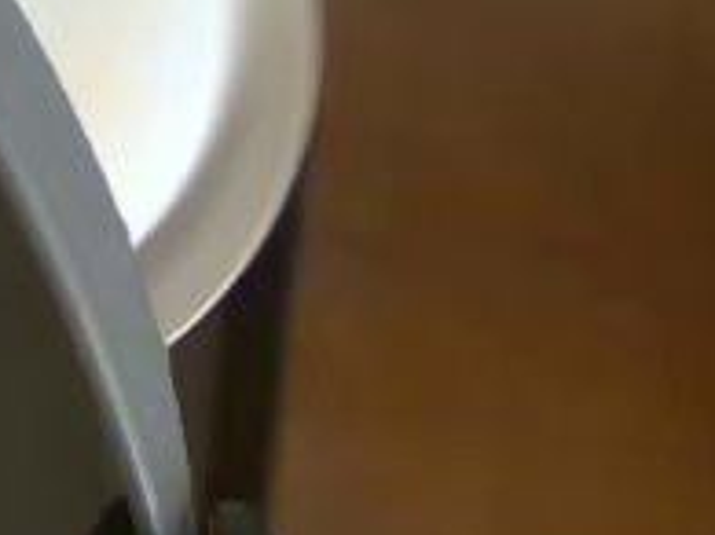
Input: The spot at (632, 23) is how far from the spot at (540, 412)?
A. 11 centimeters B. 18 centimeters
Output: B
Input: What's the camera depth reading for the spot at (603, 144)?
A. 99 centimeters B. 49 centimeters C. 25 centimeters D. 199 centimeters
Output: B
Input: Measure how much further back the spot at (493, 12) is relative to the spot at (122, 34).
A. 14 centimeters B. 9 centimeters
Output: A
